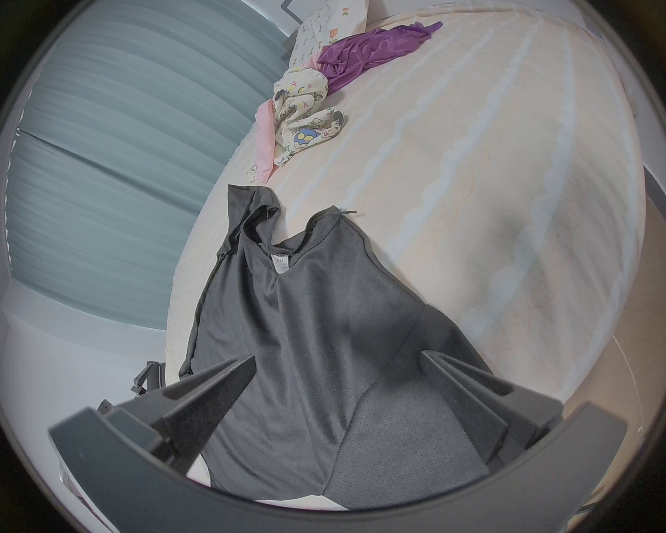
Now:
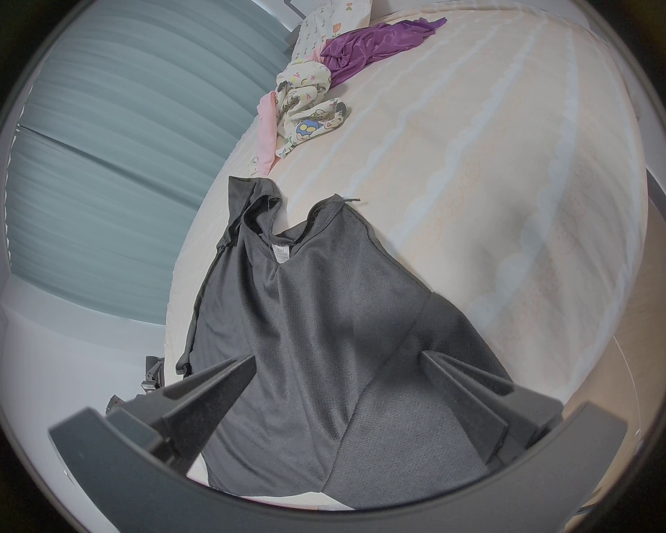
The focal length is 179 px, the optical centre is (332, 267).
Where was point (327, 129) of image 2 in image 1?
[324, 138]
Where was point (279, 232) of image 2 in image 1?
[278, 242]
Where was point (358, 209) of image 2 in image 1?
[354, 221]
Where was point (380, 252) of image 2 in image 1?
[376, 265]
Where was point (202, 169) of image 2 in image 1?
[203, 175]
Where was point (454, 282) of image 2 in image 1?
[448, 294]
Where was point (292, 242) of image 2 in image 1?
[291, 252]
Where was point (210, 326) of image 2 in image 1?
[211, 333]
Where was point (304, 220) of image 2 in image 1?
[302, 230]
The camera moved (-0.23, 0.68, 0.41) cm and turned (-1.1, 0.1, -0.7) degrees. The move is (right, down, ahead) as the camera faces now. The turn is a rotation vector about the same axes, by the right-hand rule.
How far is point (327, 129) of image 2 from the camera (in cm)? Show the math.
Same point in image 1: (324, 138)
Lens distortion: too large to triangulate
Estimated depth ~ 23.1 cm
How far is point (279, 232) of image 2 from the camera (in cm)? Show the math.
Same point in image 1: (278, 242)
Lens distortion: small
Without the rotation = (278, 242) rotated by (1.1, -0.1, 0.7) degrees = (278, 238)
Shift in y = 238 - 232 = 6 px, too small to triangulate
Estimated depth ~ 22.9 cm
